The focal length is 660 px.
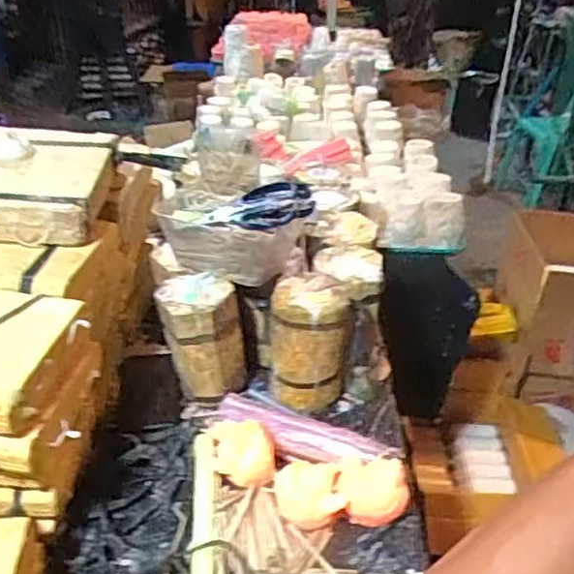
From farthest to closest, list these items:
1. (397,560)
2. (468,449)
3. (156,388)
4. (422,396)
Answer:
(468,449)
(422,396)
(156,388)
(397,560)

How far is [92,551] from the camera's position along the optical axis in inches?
25.52

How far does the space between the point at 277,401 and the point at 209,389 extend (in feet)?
0.295

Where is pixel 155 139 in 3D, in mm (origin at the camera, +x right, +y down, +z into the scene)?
(-482, -538, 2409)

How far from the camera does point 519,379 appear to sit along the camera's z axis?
166.7 cm

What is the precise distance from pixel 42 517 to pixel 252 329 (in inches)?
14.05

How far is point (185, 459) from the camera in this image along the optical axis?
2.431 ft

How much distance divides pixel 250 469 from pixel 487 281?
6.245 ft

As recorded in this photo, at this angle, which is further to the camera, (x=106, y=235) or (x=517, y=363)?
(x=517, y=363)

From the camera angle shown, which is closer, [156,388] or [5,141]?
[5,141]

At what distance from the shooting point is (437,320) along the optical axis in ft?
4.182

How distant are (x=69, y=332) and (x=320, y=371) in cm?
30.7

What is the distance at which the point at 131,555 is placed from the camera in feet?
2.060

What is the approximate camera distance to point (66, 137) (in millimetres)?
826

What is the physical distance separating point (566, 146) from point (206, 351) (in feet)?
7.779

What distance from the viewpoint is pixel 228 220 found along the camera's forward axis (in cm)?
78.4

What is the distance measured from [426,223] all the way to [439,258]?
0.073 metres

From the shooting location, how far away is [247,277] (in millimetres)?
786

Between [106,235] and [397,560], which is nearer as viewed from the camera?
[397,560]

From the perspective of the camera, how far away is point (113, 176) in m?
0.810

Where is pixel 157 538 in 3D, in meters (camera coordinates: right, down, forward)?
(-0.131, 0.255, 0.666)

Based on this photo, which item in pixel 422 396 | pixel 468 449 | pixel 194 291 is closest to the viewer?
pixel 194 291

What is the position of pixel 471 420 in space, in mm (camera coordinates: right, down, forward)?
(477, 344, 1687)
